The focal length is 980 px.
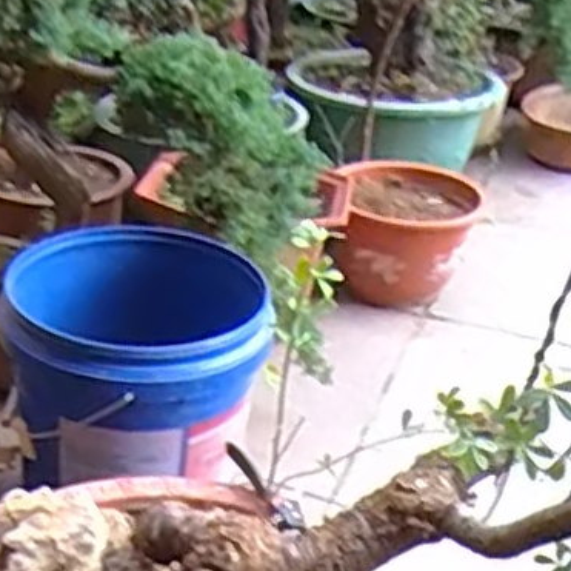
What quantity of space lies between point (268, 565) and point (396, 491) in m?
0.111

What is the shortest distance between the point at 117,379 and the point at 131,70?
0.471 meters

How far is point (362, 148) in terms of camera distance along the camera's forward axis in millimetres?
2042

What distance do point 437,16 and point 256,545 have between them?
4.548 ft

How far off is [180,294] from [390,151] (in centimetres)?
88.1

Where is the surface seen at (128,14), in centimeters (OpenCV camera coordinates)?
(-24.8, -42.1, 156.8)

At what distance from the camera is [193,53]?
1.270 metres

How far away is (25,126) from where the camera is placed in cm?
135.6

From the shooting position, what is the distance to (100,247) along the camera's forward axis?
3.974 ft

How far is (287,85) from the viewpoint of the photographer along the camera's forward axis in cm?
221.8

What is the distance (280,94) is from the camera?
212.4 cm

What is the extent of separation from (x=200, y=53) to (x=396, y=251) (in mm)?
682

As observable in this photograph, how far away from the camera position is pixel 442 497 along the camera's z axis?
0.742 meters

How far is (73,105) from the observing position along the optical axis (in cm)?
204.2

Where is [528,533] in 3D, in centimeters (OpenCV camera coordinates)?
(15.8, 16.3, 66.0)

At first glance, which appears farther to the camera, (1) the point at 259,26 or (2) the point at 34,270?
(1) the point at 259,26

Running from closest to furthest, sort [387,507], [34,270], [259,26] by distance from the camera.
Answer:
[387,507], [34,270], [259,26]

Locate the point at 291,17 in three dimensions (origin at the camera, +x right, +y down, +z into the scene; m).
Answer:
(0.007, -0.692, 2.675)

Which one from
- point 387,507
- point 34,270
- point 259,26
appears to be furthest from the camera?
point 259,26

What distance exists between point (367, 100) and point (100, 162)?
1.828ft

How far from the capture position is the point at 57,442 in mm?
1053
